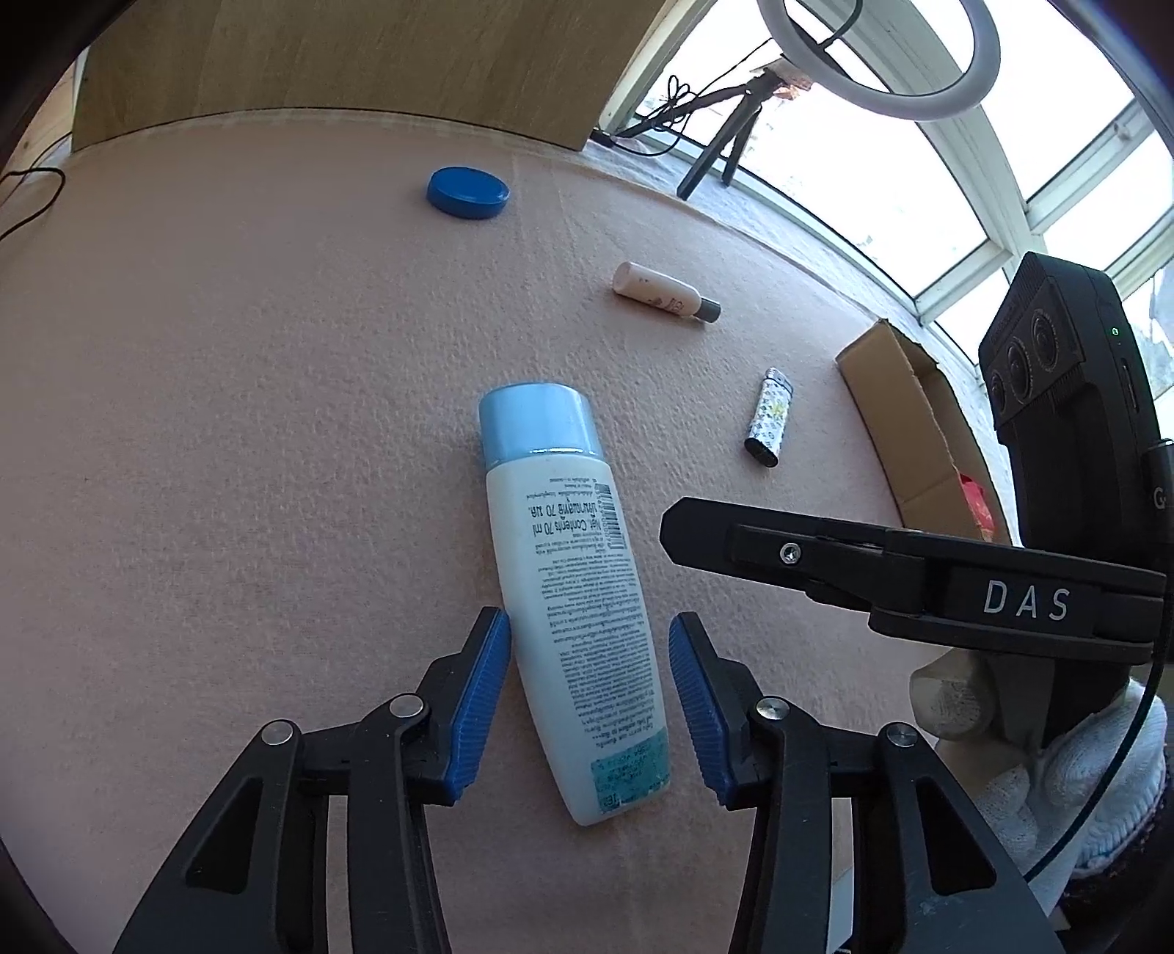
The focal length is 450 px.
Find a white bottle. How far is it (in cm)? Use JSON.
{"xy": [585, 654], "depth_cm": 12.2}
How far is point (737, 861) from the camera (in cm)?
13.4
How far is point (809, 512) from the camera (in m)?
0.24
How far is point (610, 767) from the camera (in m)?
0.12
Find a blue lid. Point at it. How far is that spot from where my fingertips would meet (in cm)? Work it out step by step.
Where the fingertips would meet: pixel (588, 619), depth: about 13.1 cm
Blue lid: pixel (523, 419), depth: about 14.5 cm
Ahead = object depth - fingertip depth = 14.5 - 13.1 = 1.4 cm
Right of the fingertips: about -2.1 cm
Down from the fingertips: about -6.1 cm
Distance = sqrt(ahead^2 + right^2 + down^2) = sqrt(1.4^2 + (-2.1)^2 + (-6.1)^2) = 6.6 cm
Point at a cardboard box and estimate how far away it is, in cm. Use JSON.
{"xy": [907, 402], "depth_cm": 29.3}
